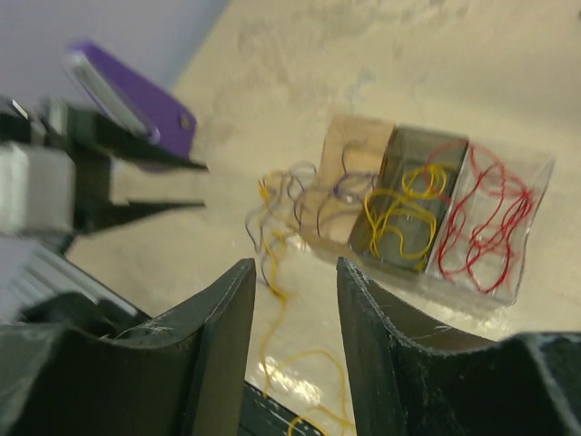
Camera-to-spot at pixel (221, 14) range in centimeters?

70.9

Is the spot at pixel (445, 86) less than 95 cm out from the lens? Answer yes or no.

Yes

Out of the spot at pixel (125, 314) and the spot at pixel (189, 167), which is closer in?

spot at pixel (189, 167)

